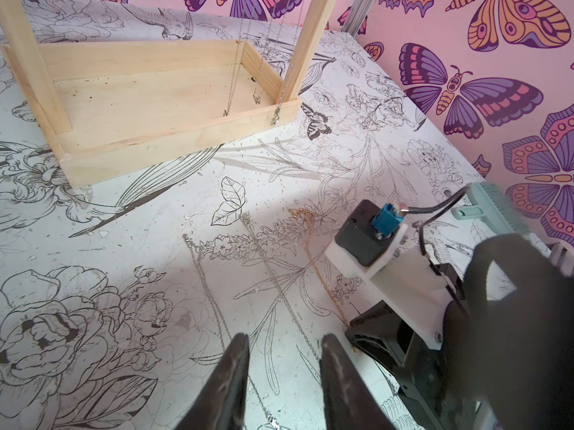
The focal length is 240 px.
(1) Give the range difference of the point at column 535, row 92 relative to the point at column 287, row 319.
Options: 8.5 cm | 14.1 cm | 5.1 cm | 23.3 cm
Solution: 23.3 cm
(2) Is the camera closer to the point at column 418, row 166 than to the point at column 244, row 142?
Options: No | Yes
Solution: No
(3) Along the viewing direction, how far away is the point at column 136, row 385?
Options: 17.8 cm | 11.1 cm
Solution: 17.8 cm
